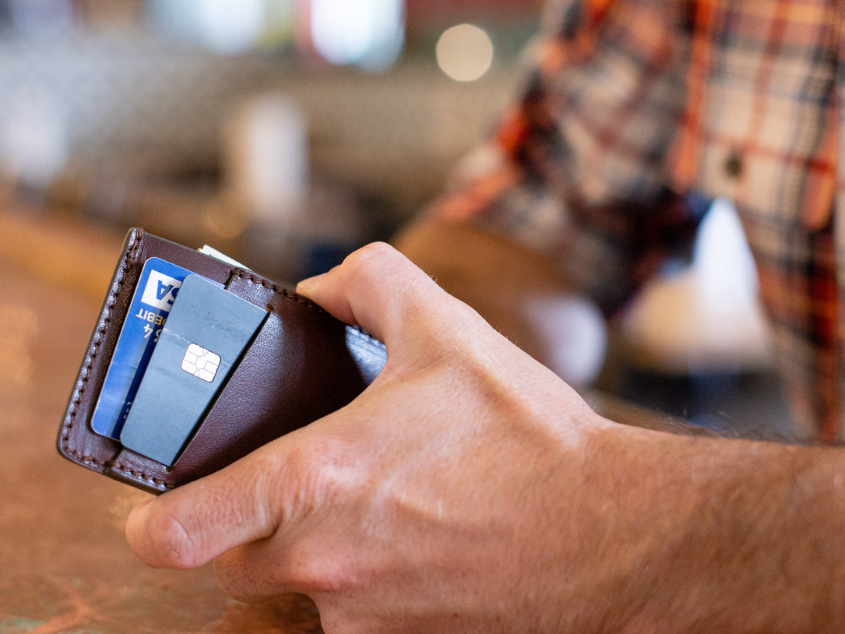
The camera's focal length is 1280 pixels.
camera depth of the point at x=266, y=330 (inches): 14.5
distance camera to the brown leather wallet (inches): 14.5
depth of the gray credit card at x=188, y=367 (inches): 14.3
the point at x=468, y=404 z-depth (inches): 13.7
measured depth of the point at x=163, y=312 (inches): 14.2
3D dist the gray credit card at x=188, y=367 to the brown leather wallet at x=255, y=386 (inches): 0.8
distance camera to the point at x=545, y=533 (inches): 13.2
